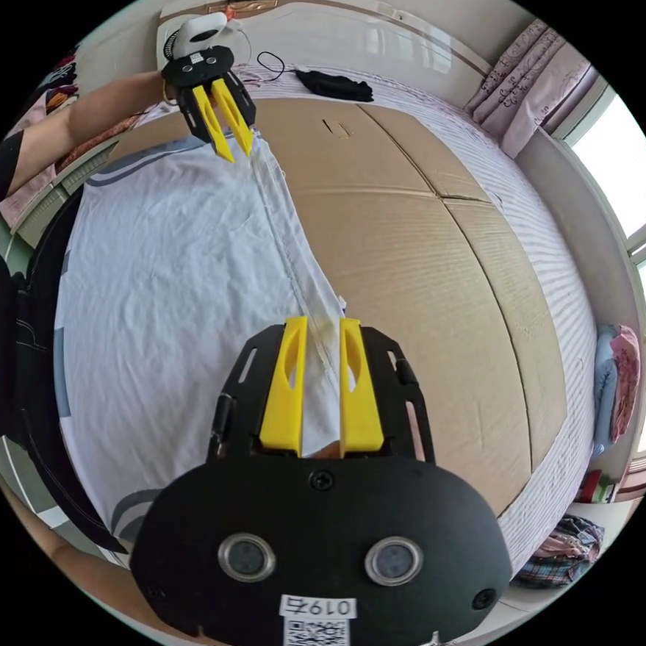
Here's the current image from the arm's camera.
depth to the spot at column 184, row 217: 9.0 inches
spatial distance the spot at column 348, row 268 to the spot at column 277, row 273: 3.7 inches
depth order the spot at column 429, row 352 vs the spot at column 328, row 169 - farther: The spot at column 328, row 169
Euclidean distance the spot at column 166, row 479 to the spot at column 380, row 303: 13.3 inches
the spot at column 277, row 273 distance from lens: 9.0 inches
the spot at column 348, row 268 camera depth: 10.4 inches
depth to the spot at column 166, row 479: 5.7 inches
